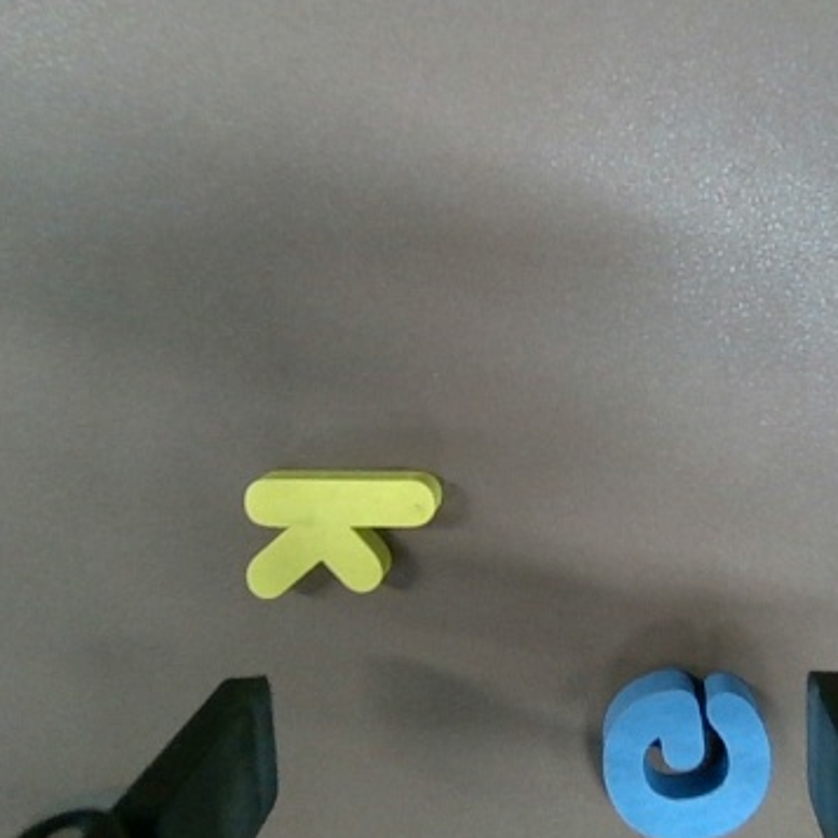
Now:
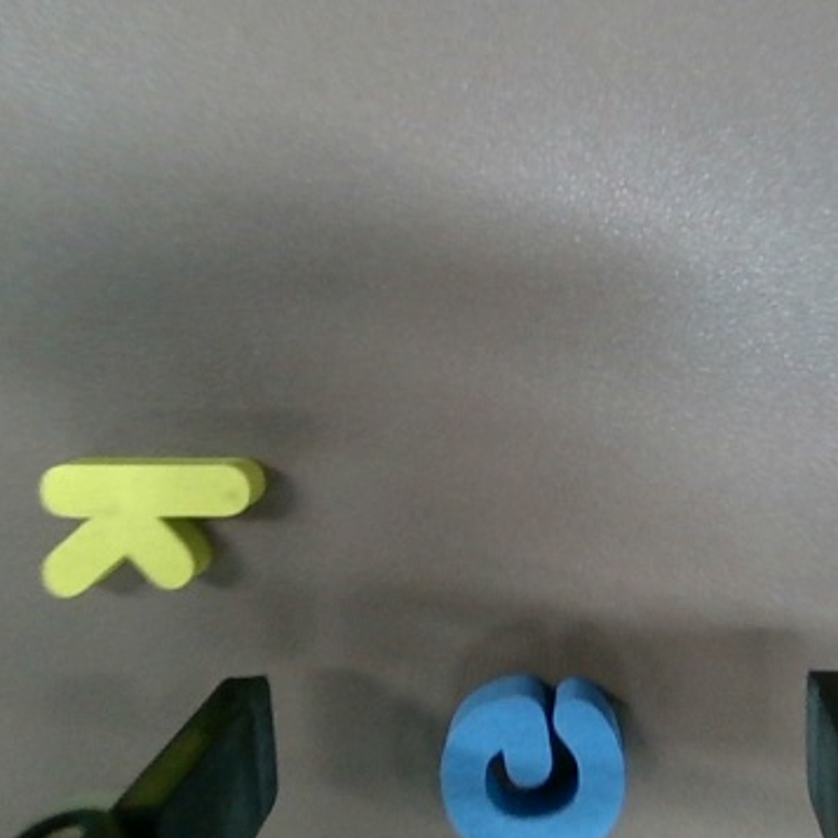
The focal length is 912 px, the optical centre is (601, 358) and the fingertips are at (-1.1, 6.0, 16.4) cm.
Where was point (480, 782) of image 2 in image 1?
[638, 767]
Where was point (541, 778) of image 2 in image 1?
[694, 762]
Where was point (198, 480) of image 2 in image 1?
[387, 493]
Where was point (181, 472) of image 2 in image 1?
[372, 487]
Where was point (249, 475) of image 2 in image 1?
[432, 489]
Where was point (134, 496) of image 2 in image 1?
[329, 508]
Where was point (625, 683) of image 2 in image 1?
[765, 677]
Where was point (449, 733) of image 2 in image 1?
[607, 722]
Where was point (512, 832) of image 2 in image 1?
[668, 810]
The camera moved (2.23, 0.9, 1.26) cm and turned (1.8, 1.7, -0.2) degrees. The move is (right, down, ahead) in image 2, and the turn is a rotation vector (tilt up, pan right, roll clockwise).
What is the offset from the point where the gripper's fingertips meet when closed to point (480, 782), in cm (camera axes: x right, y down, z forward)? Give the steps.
In image 1: (638, 767)
Lens distortion: small
With the camera's turn undone = (638, 767) rotated by (-1.8, -1.7, 0.2) degrees = (610, 802)
Parallax in x = 610 - 480 = 130 px
Pixels from centre = 610 - 601 = 9 px
Depth = (focal length * move right - pixels from centre * move ahead) / parallax = (912 * 2.23 - 9 * 1.26) / 130 = (2033.76 - 11.34) / 130 = 2022.42 / 130 = 15.6 cm
Right of the camera = (x - centre x) * depth / focal length = (480 - 601) * 15.6 / 912 = -2.1 cm
Down from the camera = (y - centre y) * depth / focal length = (782 - 358) * 15.6 / 912 = 7.3 cm
From the fingertips = (right, down, depth) - fingertips = (-2.1, 7.3, 15.6) - (-1.1, 6.0, 16.4) = (-1.0, 1.3, -0.8) cm
Between the fingers? maybe
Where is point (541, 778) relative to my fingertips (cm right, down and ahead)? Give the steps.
In image 1: (694, 762)
Lens distortion: small
With the camera's turn undone = (694, 762) rotated by (-1.8, -1.7, 0.2) degrees = (666, 796)
Parallax in x = 666 - 541 = 125 px
Pixels from centre = 666 - 601 = 65 px
Depth = (focal length * move right - pixels from centre * move ahead) / parallax = (912 * 2.23 - 65 * 1.26) / 125 = (2033.76 - 81.9) / 125 = 1951.86 / 125 = 15.6 cm
Right of the camera = (x - centre x) * depth / focal length = (541 - 601) * 15.6 / 912 = -1.0 cm
Down from the camera = (y - centre y) * depth / focal length = (778 - 358) * 15.6 / 912 = 7.2 cm
From the fingertips = (right, down, depth) - fingertips = (-1.0, 7.2, 15.6) - (-1.1, 6.0, 16.4) = (0.1, 1.2, -0.8) cm
Between the fingers? maybe
